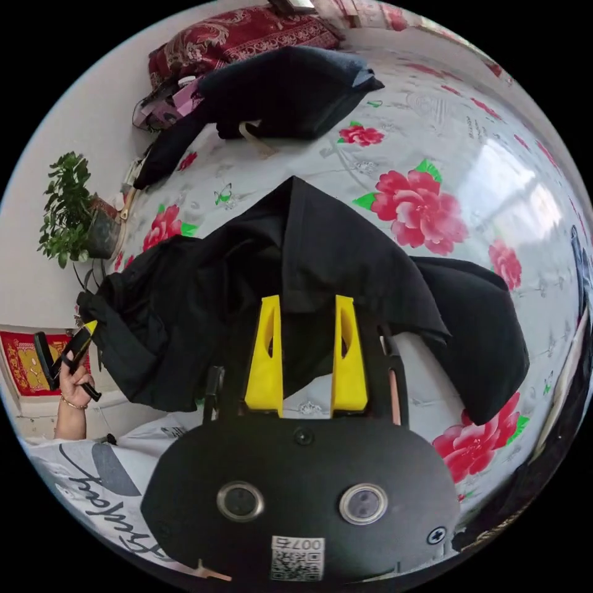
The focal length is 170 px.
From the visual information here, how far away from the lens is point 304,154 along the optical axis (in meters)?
0.234

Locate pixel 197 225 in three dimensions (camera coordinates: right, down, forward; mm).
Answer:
(-193, -149, 285)

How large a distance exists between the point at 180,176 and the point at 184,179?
0.146ft

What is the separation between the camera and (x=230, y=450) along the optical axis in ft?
0.128

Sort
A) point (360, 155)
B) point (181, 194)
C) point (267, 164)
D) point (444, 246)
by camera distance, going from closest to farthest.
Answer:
point (444, 246) → point (360, 155) → point (267, 164) → point (181, 194)

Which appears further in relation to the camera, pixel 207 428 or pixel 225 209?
pixel 225 209

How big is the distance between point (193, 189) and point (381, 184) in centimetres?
39.1

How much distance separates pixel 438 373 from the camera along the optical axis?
15.3cm

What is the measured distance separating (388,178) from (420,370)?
259 mm

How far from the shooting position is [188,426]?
250mm

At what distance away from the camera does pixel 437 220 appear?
0.550 feet

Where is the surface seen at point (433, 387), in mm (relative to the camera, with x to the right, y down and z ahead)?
(162, 100, 153)

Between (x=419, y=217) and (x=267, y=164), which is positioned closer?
(x=419, y=217)

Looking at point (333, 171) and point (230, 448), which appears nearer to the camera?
point (230, 448)

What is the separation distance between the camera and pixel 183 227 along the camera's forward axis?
30.0 centimetres

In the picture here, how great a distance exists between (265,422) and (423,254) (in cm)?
22.7

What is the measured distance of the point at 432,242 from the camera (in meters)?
0.169

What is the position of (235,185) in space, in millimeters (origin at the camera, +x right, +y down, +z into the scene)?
(-115, -220, 269)

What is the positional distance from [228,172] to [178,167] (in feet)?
0.920

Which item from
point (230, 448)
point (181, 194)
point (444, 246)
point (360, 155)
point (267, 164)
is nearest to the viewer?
point (230, 448)

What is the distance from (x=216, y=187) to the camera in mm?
285

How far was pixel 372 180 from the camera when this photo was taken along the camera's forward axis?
197 millimetres

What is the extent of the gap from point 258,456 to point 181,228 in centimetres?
40.8
